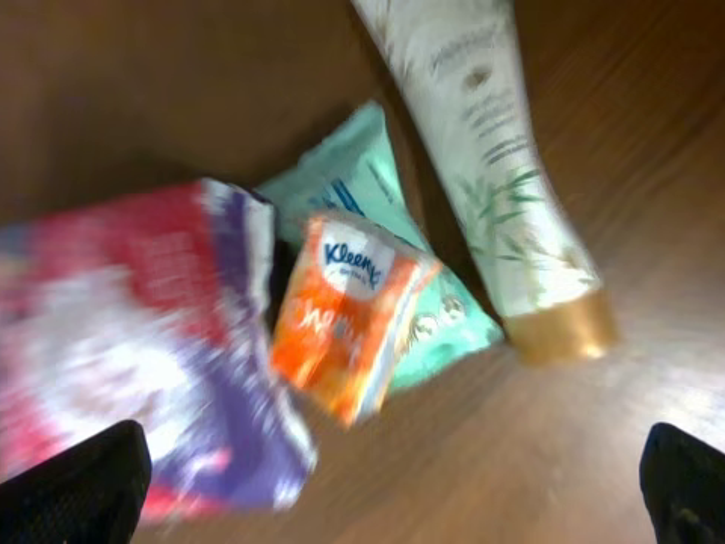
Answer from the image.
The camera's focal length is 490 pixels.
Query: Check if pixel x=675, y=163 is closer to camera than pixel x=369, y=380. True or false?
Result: false
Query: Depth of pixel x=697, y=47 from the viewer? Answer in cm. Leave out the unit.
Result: 25.1
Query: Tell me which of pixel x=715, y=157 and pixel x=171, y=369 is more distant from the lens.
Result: pixel x=715, y=157
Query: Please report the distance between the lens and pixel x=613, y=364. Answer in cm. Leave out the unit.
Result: 26.0
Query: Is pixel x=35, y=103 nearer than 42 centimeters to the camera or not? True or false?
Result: true
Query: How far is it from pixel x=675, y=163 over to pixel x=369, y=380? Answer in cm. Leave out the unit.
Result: 20.3
